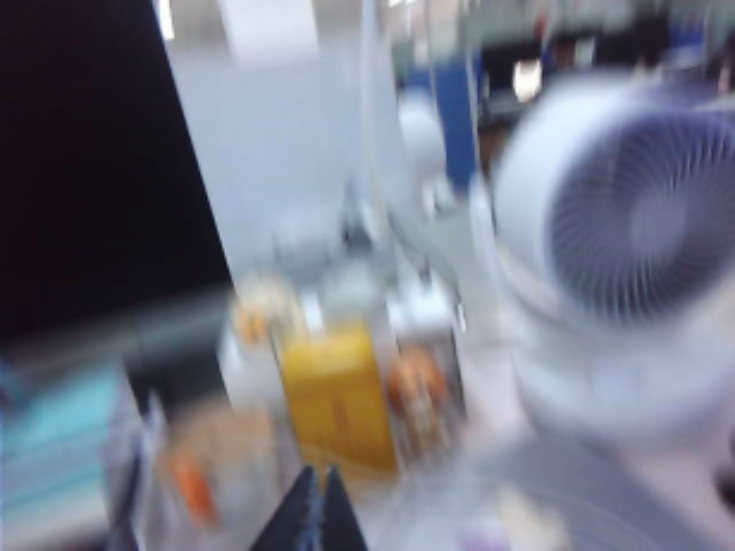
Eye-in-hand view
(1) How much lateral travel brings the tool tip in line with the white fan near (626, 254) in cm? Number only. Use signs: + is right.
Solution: 21.4
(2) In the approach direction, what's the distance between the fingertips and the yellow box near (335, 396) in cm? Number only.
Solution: 27.0
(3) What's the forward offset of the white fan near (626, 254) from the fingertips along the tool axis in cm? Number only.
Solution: 32.7
